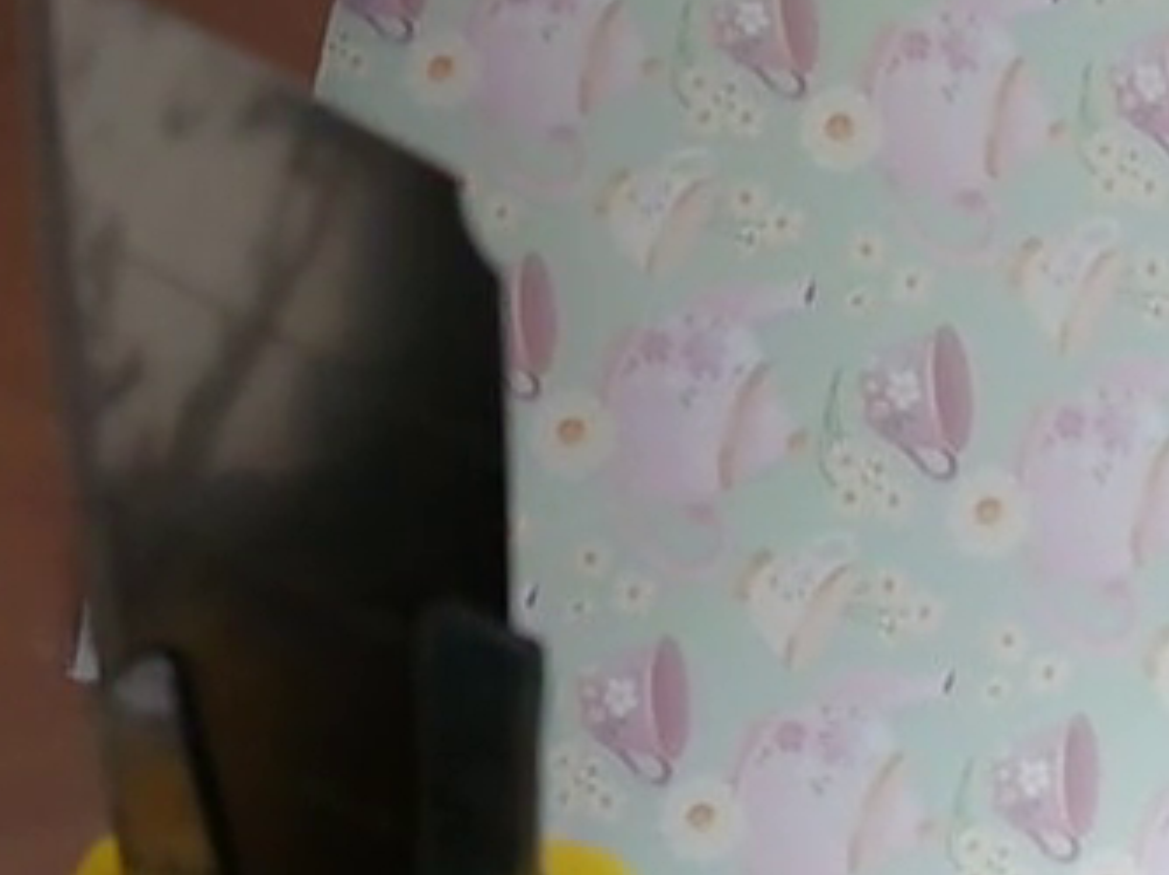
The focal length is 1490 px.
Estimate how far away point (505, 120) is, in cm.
72.3
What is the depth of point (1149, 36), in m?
0.633
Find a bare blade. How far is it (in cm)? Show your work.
Position in the image: (264, 278)
Opposite edges: (91, 632), (507, 599)
Size in the image = √((507 − 91)² + (632 − 599)²) = 417 px
Actual size ≈ 1.9 cm
Depth = focal length × actual size ÷ size in the image = 1490 × 1.9 ÷ 417 = 6.8 cm
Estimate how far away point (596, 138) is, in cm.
70.7
